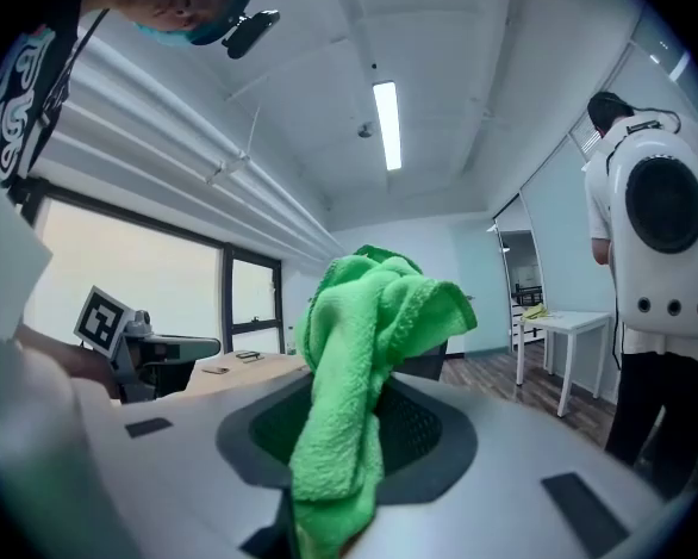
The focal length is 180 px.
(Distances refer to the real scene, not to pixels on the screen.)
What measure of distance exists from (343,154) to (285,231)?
5.198 feet

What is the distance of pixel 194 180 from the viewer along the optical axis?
0.937 metres

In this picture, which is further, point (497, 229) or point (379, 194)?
point (379, 194)

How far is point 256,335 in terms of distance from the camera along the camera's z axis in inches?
76.98

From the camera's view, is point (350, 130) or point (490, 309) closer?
point (350, 130)

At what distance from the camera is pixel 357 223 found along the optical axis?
11.059 ft

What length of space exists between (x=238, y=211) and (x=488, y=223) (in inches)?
147.50

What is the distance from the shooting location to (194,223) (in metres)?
1.155

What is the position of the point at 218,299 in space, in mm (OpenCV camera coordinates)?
(-1319, 200, 1563)

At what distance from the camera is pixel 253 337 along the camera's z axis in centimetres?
189.3

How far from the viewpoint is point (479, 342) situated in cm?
249.3

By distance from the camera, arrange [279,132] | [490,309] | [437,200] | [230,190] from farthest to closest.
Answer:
1. [437,200]
2. [490,309]
3. [279,132]
4. [230,190]

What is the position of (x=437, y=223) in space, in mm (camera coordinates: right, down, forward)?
(1590, -1010, 2940)

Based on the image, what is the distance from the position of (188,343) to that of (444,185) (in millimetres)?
3997

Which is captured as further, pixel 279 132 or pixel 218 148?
pixel 279 132

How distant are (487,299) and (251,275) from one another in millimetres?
3571

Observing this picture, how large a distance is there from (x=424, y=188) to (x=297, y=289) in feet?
9.757

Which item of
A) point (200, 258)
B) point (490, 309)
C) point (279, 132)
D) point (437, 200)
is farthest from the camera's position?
point (437, 200)

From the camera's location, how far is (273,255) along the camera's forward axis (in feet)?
7.495

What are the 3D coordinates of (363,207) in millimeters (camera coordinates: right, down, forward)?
(295, -1419, 3396)

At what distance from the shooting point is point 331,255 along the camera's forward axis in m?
3.325

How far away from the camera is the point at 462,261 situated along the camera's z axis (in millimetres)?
2726

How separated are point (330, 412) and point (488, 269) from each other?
3.468m
